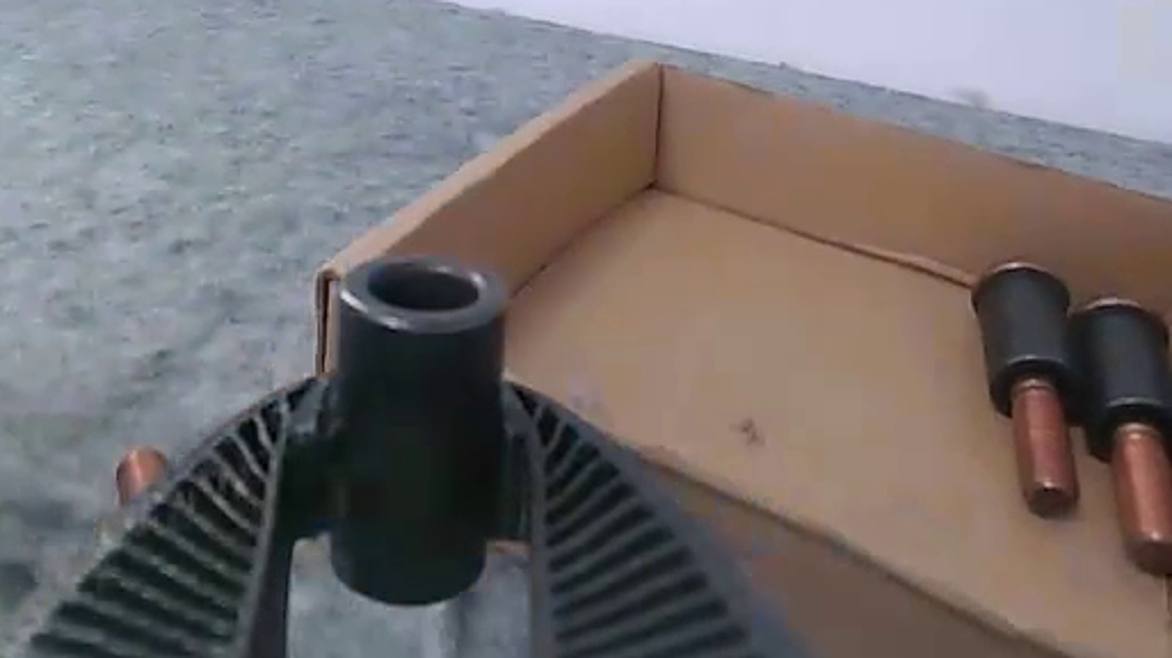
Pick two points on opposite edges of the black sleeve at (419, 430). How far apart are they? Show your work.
Real size ≈ 2.0 cm
Opposite edges: (327, 430), (503, 430)
Size in the image = 503 − 327 = 176 px
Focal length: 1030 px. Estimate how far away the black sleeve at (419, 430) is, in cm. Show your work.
Depth = focal length × real size / size in the image = 1030 × 2.0 / 176 = 11.7 cm
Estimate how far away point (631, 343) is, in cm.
24.9
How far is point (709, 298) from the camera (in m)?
0.267
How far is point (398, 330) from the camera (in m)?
0.109
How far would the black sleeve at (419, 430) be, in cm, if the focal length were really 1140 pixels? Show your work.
Depth = focal length × real size / size in the image = 1140 × 2.0 / 176 = 13.0 cm
